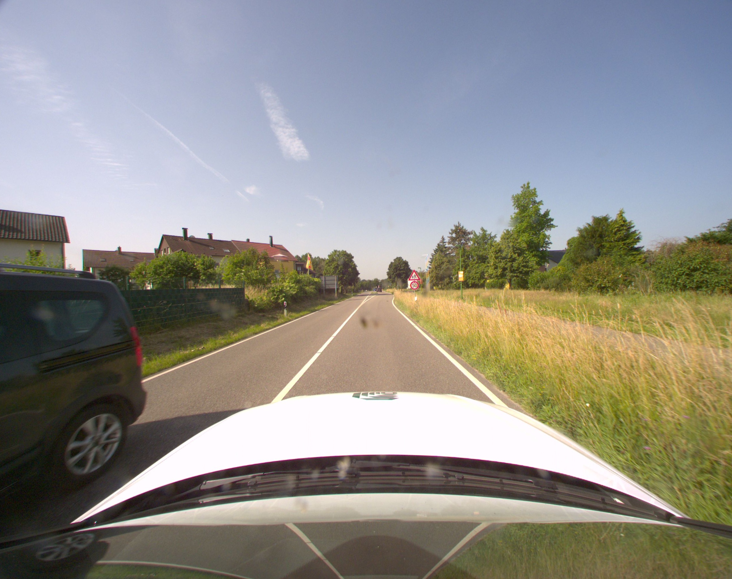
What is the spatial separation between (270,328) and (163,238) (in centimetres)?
4424

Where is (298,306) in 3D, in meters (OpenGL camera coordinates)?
(-6.20, -1.56, -23.43)

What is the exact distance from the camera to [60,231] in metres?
30.8

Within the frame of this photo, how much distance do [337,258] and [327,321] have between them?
47927 mm

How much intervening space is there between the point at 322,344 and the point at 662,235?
120 feet

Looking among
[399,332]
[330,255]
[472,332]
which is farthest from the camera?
[330,255]

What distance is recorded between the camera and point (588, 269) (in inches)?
783

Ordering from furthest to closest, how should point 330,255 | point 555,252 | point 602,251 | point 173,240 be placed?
1. point 330,255
2. point 555,252
3. point 173,240
4. point 602,251

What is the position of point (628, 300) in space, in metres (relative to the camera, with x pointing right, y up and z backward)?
(10.52, -0.52, -11.19)

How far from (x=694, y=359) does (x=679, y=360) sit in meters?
0.20

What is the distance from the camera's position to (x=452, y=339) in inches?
282

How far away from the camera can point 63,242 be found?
29.5m

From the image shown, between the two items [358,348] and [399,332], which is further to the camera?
[399,332]

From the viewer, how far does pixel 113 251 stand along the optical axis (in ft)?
186

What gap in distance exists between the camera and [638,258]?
28.4 meters

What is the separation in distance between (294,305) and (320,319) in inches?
392

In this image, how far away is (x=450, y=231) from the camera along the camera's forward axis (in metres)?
66.4

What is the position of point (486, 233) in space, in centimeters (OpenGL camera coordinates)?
(2162, 1009, -5124)

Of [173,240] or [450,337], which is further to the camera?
[173,240]

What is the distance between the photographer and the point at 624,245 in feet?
96.0

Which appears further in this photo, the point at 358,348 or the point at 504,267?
the point at 504,267

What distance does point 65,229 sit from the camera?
31.5 meters

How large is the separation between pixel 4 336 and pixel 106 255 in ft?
242
